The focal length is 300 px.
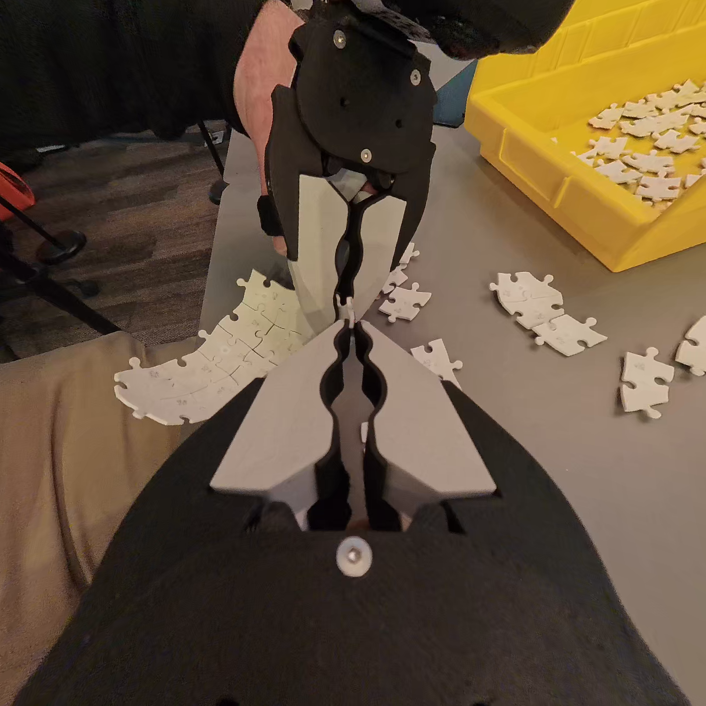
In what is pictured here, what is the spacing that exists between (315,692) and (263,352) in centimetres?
18.7

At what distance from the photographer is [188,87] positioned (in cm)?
16.6

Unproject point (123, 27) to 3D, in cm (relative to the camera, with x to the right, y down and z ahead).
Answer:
(-11.2, -15.9, 14.5)

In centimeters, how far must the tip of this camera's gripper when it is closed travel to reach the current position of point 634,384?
16.7

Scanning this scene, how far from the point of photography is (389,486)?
7.1 centimetres

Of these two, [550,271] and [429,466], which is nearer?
[429,466]

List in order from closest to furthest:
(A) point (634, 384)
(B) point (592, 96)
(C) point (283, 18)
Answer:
(C) point (283, 18)
(A) point (634, 384)
(B) point (592, 96)

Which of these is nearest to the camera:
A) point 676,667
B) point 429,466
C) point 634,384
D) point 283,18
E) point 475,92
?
point 429,466

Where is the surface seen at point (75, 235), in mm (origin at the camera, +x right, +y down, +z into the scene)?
(-1454, -615, 1555)

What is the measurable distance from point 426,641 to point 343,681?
12 mm

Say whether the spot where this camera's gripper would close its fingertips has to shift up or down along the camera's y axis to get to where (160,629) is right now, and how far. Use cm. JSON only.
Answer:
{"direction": "down", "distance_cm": 5.4}

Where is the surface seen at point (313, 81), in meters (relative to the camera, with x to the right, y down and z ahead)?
(-0.017, -0.116, 0.126)

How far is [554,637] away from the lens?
0.041 meters

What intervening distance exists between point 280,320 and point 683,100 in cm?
45.0

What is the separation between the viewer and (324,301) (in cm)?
17.0

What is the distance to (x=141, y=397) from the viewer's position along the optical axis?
0.157m

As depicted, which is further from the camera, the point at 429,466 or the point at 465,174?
the point at 465,174

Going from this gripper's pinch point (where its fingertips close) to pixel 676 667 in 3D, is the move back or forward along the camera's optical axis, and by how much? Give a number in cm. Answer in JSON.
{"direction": "back", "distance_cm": 3.5}

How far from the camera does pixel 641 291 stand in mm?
203

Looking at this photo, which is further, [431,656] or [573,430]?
[573,430]

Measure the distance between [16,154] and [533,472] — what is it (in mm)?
3355

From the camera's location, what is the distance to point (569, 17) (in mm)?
242

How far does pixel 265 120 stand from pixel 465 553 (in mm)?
194

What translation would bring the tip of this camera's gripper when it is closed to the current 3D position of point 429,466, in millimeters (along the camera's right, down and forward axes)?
(17, 41, -83)

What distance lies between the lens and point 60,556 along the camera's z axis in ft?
0.677

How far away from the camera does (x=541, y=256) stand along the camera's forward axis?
231 millimetres

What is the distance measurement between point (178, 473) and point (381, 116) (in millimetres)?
169
